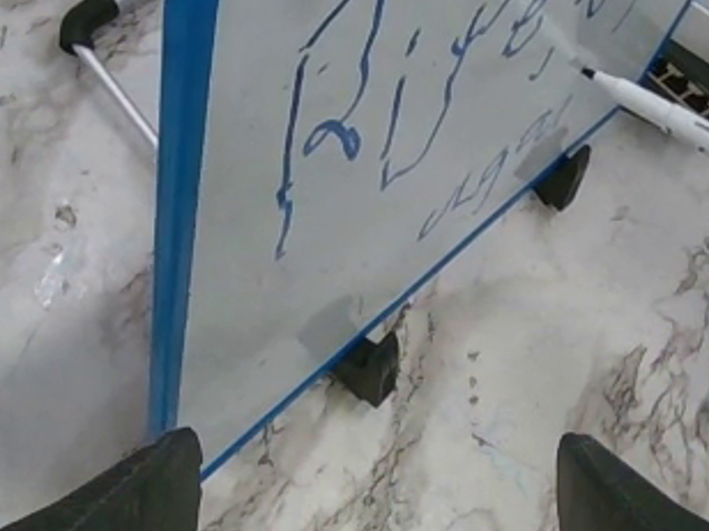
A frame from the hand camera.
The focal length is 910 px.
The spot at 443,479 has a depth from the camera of 34.6 cm.
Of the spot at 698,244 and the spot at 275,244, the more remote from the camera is the spot at 698,244.
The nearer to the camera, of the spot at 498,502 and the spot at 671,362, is the spot at 498,502.
